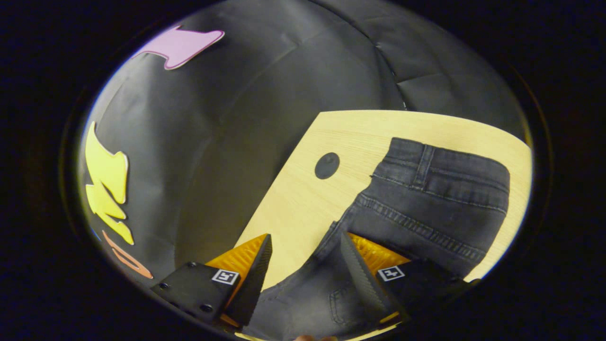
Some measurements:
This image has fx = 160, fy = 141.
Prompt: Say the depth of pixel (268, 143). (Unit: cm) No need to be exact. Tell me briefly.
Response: Close to 32 cm.

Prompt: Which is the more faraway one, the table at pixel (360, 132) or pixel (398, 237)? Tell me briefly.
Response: The table at pixel (360, 132) is further away.

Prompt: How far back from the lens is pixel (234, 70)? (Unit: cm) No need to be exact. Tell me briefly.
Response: Roughly 23 cm from the viewpoint.

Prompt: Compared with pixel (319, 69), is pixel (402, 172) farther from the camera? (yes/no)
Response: no

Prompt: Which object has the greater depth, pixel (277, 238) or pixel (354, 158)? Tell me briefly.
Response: Pixel (277, 238) is farther.

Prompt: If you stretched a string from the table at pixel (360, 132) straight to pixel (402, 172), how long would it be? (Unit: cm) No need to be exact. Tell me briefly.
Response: roughly 12 cm

